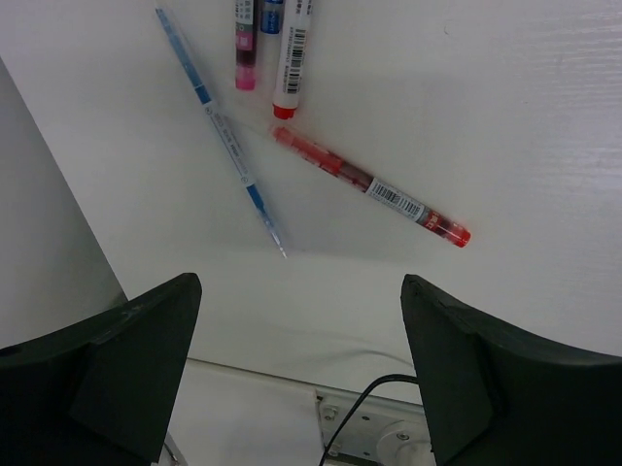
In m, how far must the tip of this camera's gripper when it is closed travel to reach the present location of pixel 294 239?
0.087

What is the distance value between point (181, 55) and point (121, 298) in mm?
331

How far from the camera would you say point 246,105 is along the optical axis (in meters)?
0.190

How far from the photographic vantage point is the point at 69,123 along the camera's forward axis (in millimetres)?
233

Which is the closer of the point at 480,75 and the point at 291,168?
the point at 480,75

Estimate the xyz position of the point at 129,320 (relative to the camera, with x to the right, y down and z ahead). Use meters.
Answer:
(-0.046, 0.021, 0.095)

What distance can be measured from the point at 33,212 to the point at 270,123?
263 mm

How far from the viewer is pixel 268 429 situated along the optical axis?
1.250 feet

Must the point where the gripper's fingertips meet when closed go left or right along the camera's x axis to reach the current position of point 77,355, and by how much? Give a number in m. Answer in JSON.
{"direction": "left", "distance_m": 0.040}

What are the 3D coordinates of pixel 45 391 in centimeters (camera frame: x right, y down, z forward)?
(-4.6, 2.6, 6.5)

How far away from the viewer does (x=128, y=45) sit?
0.627 ft

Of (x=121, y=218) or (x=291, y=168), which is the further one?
(x=121, y=218)

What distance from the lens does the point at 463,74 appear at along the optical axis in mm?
156

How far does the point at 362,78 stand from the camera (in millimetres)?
168

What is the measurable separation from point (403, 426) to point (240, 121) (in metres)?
0.256

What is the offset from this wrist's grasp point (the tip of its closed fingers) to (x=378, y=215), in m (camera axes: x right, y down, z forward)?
(0.041, -0.029, 0.057)

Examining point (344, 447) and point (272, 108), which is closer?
point (272, 108)

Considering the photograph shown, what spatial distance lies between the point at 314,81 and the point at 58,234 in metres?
0.304

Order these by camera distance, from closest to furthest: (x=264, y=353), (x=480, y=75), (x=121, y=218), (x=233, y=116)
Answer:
1. (x=480, y=75)
2. (x=233, y=116)
3. (x=121, y=218)
4. (x=264, y=353)

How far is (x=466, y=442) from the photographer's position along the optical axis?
0.289 feet

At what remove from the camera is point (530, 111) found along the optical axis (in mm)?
156

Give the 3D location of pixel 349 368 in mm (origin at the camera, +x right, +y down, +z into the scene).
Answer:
(28, 101, 294)

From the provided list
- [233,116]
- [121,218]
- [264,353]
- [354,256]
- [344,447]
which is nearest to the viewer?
[233,116]

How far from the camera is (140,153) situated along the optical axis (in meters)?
0.231

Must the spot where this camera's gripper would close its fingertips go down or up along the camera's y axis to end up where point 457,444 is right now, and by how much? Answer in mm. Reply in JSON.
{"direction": "down", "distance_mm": 35}

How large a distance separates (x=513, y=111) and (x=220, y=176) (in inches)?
6.07

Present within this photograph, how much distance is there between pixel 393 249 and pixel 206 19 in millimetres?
149
